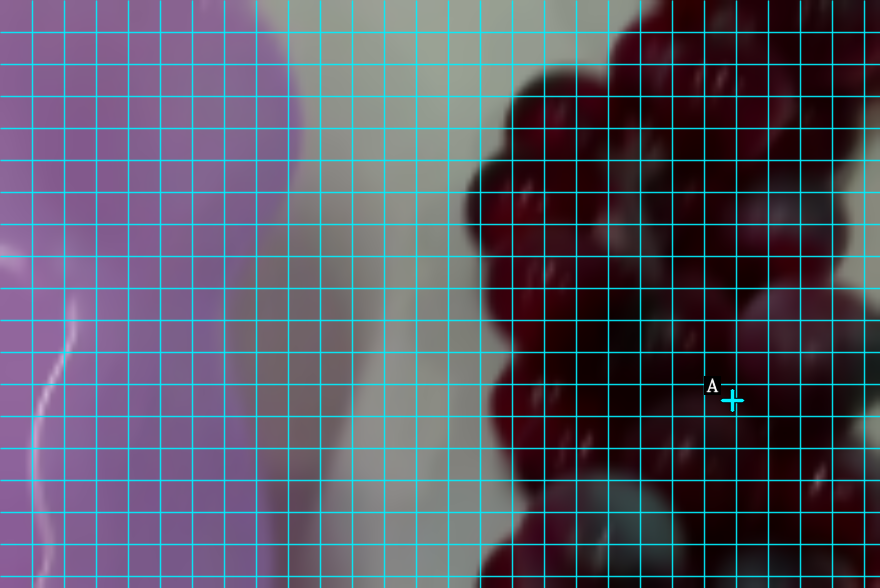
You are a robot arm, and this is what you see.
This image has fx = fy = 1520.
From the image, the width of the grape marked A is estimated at 16 mm.
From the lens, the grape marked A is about 190 mm away.
